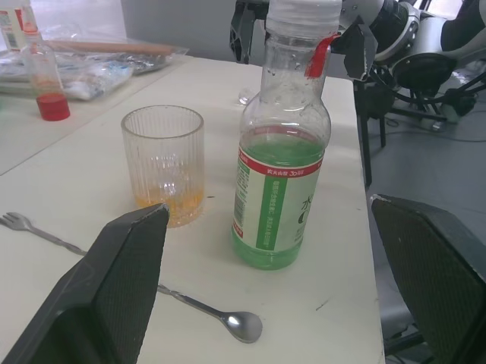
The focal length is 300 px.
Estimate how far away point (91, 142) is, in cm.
39.2
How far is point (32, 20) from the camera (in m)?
0.375
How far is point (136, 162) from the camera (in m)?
0.245
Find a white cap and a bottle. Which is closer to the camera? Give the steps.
White cap: at (313, 19), depth ≈ 15.9 cm
Bottle: at (285, 121), depth ≈ 19.1 cm
Depths: 15.9 < 19.1
Closer: white cap
